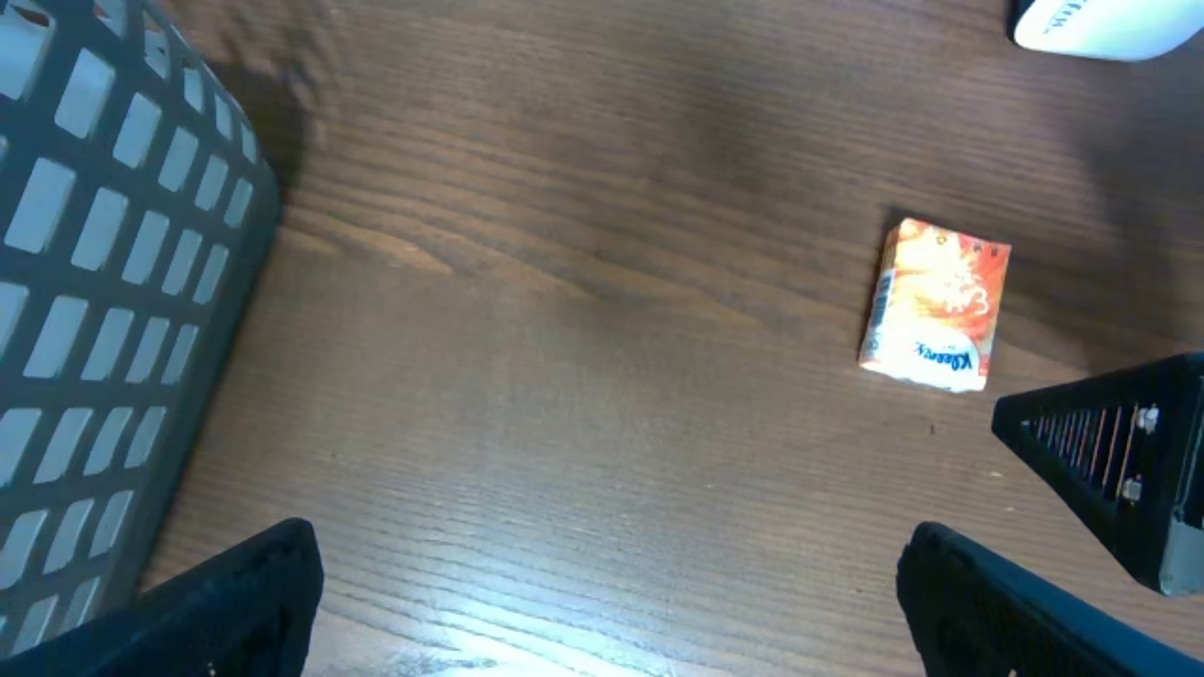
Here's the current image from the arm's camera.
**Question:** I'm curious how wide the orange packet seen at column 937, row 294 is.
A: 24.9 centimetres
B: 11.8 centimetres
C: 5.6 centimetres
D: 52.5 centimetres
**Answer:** C: 5.6 centimetres

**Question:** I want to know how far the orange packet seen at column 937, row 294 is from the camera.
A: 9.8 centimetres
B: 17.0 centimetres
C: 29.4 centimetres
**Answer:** C: 29.4 centimetres

